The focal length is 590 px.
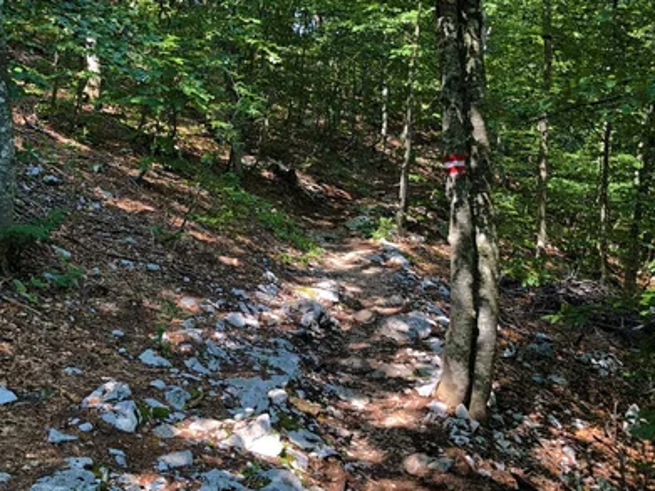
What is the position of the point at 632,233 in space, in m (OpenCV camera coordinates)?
(6.53, -0.25, 13.51)

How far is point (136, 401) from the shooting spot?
5329 mm

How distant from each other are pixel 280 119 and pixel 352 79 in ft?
11.7

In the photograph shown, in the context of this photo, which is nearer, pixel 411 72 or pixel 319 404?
pixel 319 404

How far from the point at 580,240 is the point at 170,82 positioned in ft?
44.9

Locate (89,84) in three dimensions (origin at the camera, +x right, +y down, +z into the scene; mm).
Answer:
(-5985, -4045, 14208)

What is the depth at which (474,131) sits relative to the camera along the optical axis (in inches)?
291

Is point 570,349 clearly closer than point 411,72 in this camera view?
Yes

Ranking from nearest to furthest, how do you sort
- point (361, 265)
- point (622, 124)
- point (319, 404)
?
point (319, 404)
point (622, 124)
point (361, 265)

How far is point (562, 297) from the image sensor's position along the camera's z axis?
509 inches

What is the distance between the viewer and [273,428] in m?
5.91

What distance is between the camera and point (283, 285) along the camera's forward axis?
10654mm

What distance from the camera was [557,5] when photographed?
57.2 ft

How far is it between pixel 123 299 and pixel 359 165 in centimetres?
1831

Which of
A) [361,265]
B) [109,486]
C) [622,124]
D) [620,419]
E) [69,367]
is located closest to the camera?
[109,486]

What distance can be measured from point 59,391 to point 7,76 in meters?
3.36

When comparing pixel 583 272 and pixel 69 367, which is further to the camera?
pixel 583 272

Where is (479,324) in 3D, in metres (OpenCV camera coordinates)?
(1.89, 1.00, 7.64)

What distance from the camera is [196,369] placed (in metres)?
6.48

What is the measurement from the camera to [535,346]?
1108cm

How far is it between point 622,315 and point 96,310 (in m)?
9.66

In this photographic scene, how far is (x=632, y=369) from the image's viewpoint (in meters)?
11.0

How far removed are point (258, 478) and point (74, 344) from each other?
2.44m
